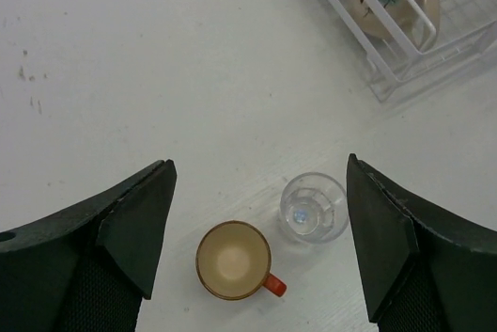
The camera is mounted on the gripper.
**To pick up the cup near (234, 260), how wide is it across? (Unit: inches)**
2.5

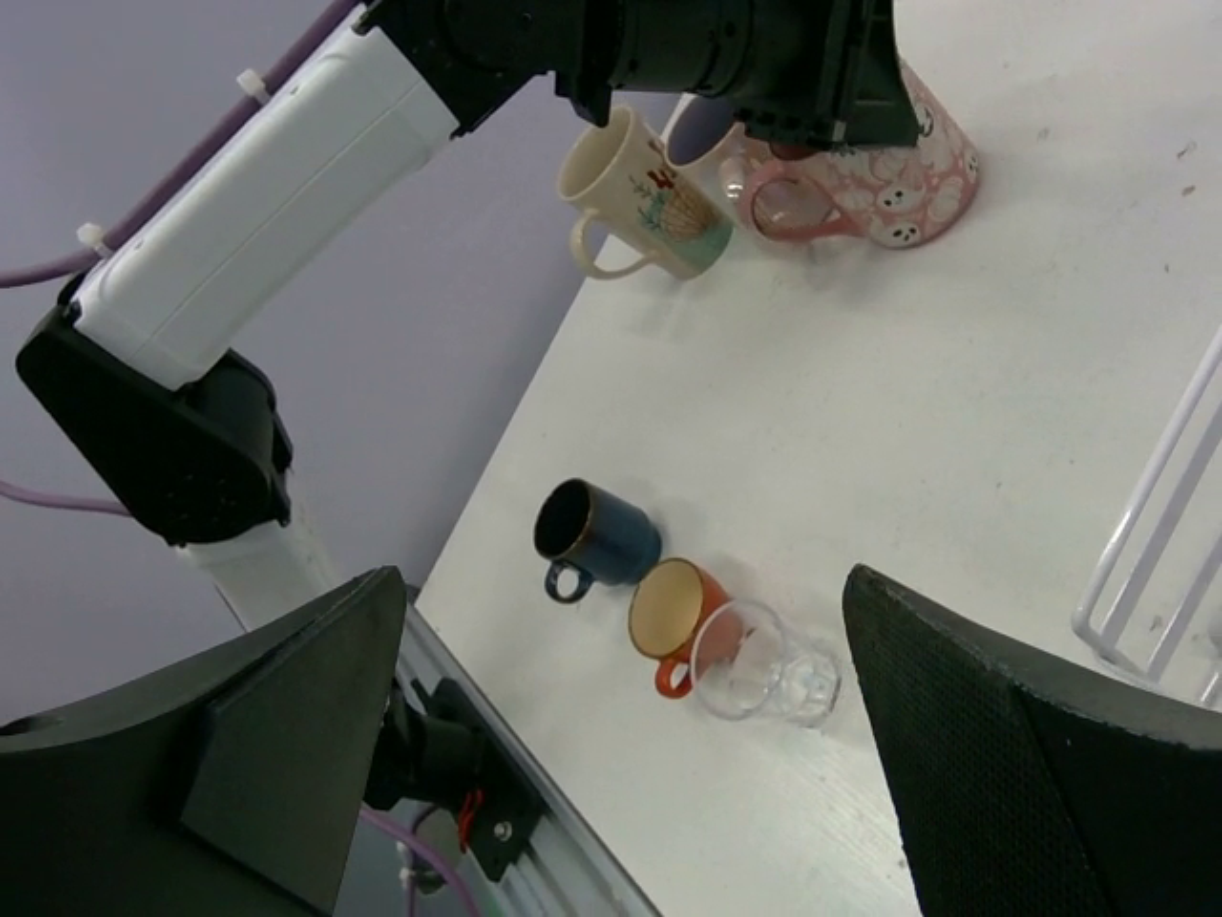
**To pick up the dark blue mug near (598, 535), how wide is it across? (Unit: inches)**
3.4

